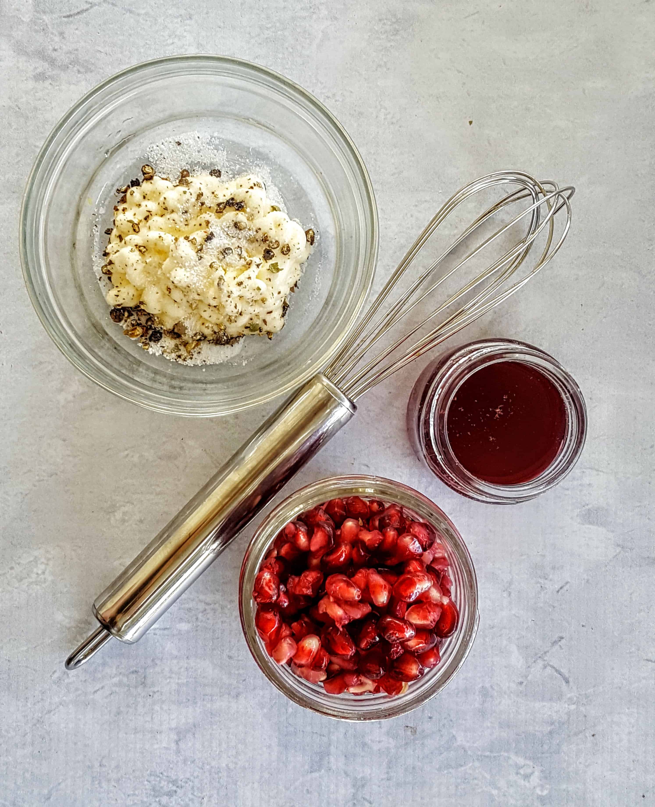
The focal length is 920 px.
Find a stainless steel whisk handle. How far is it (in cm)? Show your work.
Location: (215, 515)
Edges: (68, 667), (336, 389)
Size in pixels = √((336 − 68)² + (667 − 389)²) = 386 px
Physical size ≈ 13.1 cm
Depth = focal length × physical size ÷ size in pixels = 920 × 13.1 ÷ 386 = 31.2 cm
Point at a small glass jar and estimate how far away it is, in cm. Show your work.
Location: (459, 597)
Edges: (338, 476), (389, 716)
Size in pixels = √((389 − 338)² + (716 − 476)²) = 245 px
Physical size ≈ 8.4 cm
Depth = focal length × physical size ÷ size in pixels = 920 × 8.4 ÷ 245 = 31.5 cm
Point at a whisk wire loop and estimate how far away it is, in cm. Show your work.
Location: (475, 285)
Edges: (337, 384), (569, 186)
Size in pixels = √((569 − 337)² + (384 − 186)²) = 305 px
Physical size ≈ 10.9 cm
Depth = focal length × physical size ÷ size in pixels = 920 × 10.9 ÷ 305 = 32.9 cm
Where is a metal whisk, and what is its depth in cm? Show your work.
Location: (331, 401)
Edges: (69, 663), (553, 183)
Size in pixels = √((553 − 69)² + (663 − 183)²) = 682 px
Physical size ≈ 23.3 cm
Depth = focal length × physical size ÷ size in pixels = 920 × 23.3 ÷ 682 = 31.4 cm
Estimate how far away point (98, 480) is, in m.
0.340
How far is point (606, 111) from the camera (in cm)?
34.5
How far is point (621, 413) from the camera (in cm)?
35.2
